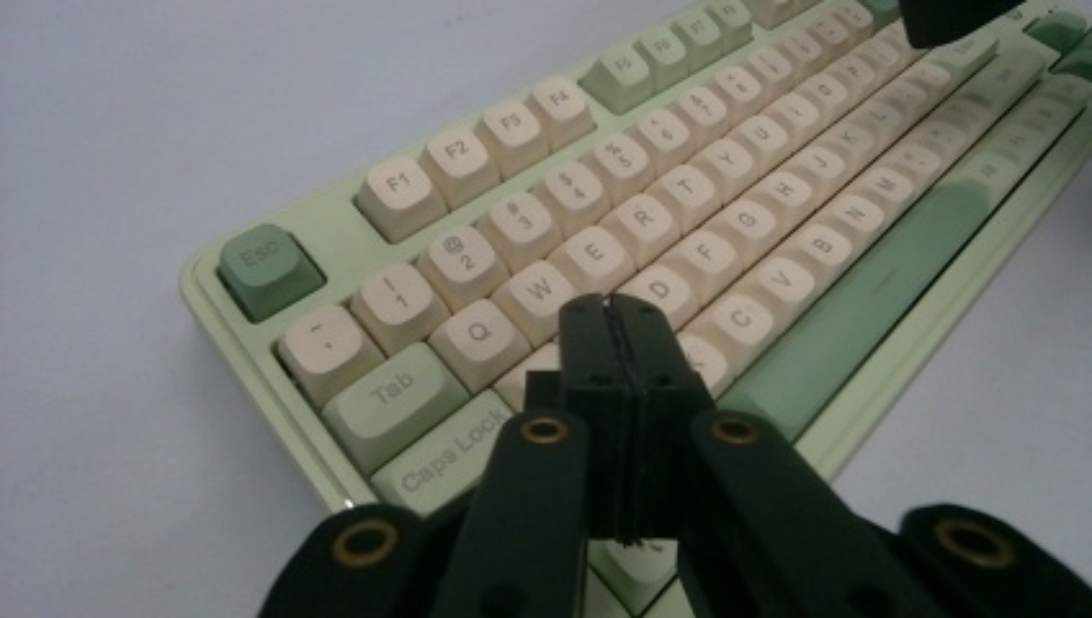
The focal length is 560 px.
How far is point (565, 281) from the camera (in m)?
0.140
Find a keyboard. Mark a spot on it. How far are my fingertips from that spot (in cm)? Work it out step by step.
Where the fingertips would meet: pixel (593, 346), depth ≈ 11.4 cm
Keyboard: pixel (786, 173), depth ≈ 16.8 cm
Forward = object depth − fingertip depth = 16.8 − 11.4 = 5.4 cm
Right of the fingertips ≈ 6.3 cm
Down from the fingertips ≈ -4.9 cm
Total distance = √(forward² + right² + down²) = √(5.4² + 6.3² + (-4.9)²) = 9.6 cm
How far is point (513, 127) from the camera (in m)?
0.160
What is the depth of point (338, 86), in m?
0.224
